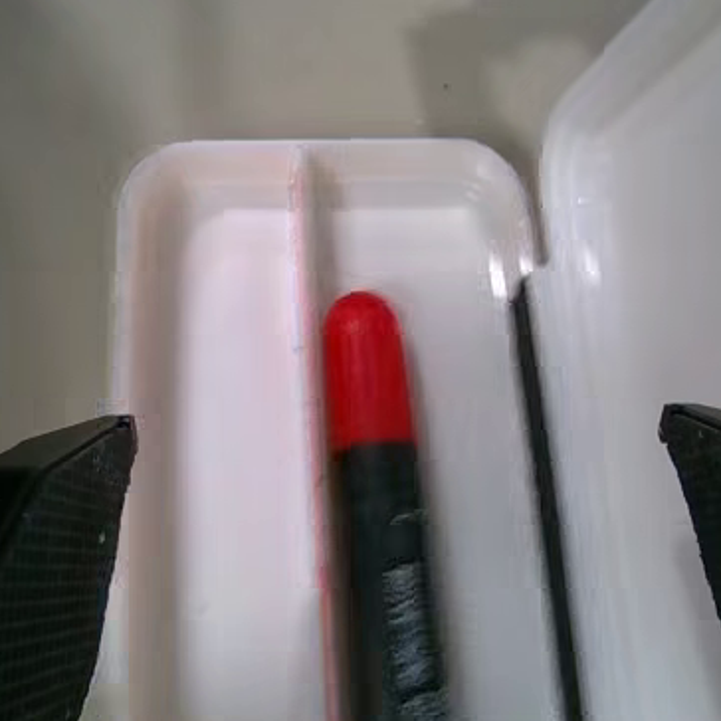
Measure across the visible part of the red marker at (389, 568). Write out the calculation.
Physical size ≈ 1.8 cm
Endpoints: (346, 573), (429, 564)
Apparent size = √((429 - 346)² + (573 - 564)²) = 83 px
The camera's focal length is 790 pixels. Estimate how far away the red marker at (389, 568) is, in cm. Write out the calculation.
Distance from the camera = focal length × physical size / apparent size = 790 × 1.8 / 83 = 17.1 cm
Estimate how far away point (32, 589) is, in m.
0.072
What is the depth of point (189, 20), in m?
0.215
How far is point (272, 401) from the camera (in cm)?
18.5
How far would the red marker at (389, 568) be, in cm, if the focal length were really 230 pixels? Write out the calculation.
Distance from the camera = focal length × physical size / apparent size = 230 × 1.8 / 83 = 5.0 cm
